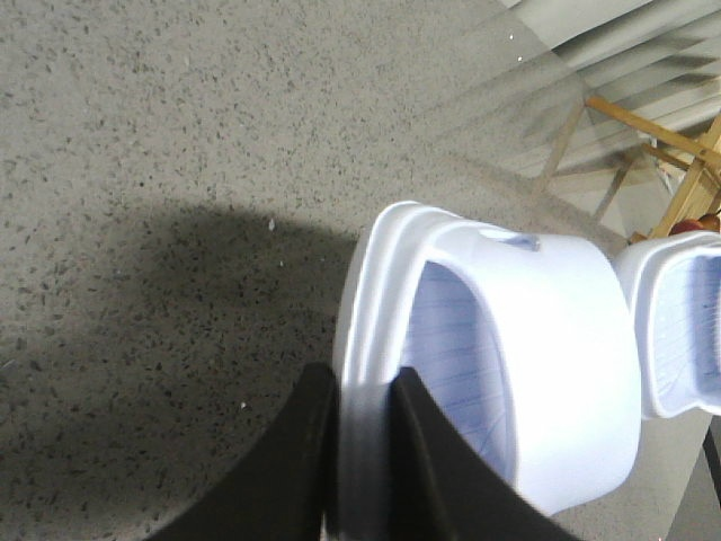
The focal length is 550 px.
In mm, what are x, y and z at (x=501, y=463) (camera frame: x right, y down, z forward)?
(36, 55, 143)

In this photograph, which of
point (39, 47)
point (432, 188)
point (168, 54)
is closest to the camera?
point (39, 47)

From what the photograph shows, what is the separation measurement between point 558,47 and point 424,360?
790 mm

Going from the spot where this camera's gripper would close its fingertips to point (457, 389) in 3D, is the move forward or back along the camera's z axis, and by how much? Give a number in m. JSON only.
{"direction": "forward", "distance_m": 0.042}

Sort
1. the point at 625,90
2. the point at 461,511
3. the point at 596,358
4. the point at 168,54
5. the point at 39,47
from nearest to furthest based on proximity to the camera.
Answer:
the point at 461,511 → the point at 596,358 → the point at 39,47 → the point at 168,54 → the point at 625,90

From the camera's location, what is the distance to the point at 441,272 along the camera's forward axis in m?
0.145

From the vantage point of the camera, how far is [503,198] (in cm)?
49.8

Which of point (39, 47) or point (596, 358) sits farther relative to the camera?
point (39, 47)

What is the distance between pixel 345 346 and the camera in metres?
0.111

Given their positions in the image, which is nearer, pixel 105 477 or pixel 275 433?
pixel 275 433

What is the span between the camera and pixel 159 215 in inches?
7.96

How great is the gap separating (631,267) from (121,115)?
0.234 m

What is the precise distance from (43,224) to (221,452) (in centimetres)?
9.6

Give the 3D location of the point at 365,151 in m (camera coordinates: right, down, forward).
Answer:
(0.003, -0.057, 0.329)

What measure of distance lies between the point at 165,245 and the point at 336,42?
0.189 metres

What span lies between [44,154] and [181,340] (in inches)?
2.92

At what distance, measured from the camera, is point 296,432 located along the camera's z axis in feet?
0.278

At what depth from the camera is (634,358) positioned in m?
0.168

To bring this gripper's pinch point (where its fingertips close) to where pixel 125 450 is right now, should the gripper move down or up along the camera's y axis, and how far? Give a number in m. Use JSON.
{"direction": "down", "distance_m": 0.028}

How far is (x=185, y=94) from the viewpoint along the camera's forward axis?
0.745ft

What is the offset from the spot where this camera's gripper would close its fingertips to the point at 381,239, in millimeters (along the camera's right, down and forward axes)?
(5, -35, 17)

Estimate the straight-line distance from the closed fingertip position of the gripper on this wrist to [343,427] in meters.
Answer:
0.017

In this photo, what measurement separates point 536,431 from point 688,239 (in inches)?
8.41

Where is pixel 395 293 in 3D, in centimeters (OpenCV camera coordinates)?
(0.8, 1.0, 12.0)

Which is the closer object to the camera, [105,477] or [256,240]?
[105,477]

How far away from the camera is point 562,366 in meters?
0.148

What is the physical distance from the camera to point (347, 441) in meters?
0.099
